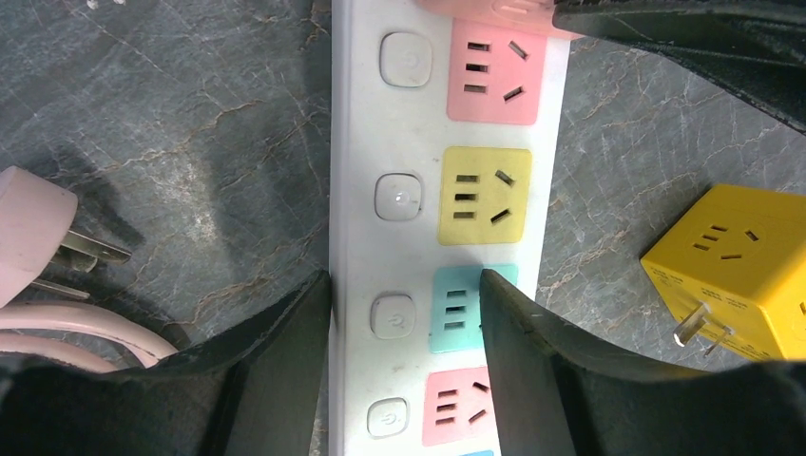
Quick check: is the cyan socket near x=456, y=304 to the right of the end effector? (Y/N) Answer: Y.
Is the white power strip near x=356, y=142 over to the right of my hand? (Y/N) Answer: N.
